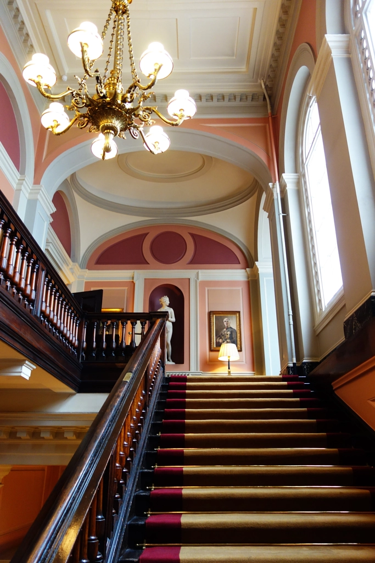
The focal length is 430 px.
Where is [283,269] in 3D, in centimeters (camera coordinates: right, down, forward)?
(158, -20, 712)

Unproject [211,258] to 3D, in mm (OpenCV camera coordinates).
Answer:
(658, -635, 12070)

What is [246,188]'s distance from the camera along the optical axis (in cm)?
1120

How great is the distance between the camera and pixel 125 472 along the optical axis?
10.1ft

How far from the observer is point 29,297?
4.78 meters

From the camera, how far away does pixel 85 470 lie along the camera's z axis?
221cm

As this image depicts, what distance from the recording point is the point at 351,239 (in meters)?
4.26

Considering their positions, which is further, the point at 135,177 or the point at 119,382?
the point at 135,177

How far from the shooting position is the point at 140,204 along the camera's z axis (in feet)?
39.2

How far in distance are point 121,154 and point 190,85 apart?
2.78m

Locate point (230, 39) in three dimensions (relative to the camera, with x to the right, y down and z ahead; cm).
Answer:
(75, -426, 762)

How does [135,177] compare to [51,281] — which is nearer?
[51,281]

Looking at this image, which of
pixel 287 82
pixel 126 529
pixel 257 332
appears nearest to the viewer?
pixel 126 529

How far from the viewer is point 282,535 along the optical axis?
2.89m

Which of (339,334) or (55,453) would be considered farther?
(55,453)

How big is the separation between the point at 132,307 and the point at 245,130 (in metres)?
5.41

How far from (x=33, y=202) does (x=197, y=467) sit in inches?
223

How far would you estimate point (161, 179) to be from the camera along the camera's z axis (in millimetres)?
11430

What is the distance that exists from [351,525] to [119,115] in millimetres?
4167

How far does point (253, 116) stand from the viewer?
28.3 feet

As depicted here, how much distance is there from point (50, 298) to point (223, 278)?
6860 millimetres

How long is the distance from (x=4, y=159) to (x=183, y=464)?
547cm

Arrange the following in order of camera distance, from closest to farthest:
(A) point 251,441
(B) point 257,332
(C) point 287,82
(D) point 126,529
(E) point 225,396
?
(D) point 126,529 < (A) point 251,441 < (E) point 225,396 < (C) point 287,82 < (B) point 257,332
